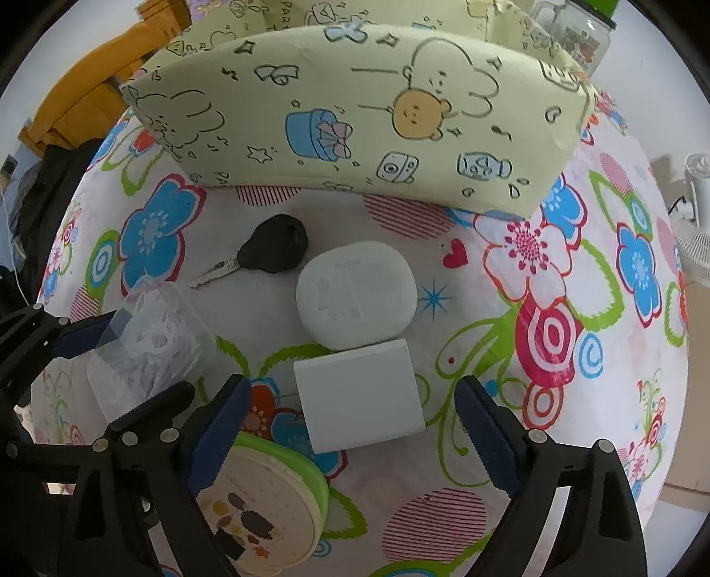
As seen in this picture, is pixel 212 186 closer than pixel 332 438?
No

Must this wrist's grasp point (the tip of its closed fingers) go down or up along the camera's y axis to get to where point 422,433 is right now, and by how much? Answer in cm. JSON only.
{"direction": "down", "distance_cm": 2.5}

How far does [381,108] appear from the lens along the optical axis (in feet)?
0.251

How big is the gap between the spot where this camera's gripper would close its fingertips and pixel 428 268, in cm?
6.5

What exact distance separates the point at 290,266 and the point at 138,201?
0.511 feet

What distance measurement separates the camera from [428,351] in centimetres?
12.4

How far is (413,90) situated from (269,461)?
0.153 metres

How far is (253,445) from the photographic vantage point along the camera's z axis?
0.110 metres

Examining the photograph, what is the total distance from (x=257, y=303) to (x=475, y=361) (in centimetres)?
11.3

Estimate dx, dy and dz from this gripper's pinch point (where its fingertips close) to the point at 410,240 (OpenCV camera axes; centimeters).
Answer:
(2.8, -6.9, 0.7)

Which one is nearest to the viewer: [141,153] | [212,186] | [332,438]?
[332,438]

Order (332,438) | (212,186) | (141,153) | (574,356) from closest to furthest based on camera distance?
(332,438) → (574,356) → (212,186) → (141,153)

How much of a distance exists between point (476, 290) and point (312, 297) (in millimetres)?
81

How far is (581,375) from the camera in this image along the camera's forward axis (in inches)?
4.50

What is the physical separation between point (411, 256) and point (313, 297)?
55mm

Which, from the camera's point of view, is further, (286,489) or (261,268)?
(261,268)

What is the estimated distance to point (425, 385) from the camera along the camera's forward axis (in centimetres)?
12.1

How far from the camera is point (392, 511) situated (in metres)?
0.108

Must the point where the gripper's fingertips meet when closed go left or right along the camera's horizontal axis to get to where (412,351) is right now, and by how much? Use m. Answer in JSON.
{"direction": "right", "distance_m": 0.027}

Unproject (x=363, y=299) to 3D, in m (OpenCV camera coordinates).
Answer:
(0.004, -0.002, 0.112)

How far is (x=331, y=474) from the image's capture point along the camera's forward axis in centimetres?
11.4

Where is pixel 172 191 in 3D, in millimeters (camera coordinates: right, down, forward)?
(-131, -81, 154)

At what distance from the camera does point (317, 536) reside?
0.301 feet

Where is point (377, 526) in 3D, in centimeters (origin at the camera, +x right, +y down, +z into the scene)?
(1.3, 11.4, 10.6)

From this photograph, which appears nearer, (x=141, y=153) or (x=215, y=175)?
(x=215, y=175)

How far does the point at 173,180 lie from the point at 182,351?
0.134 m

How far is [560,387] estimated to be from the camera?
11.4 cm
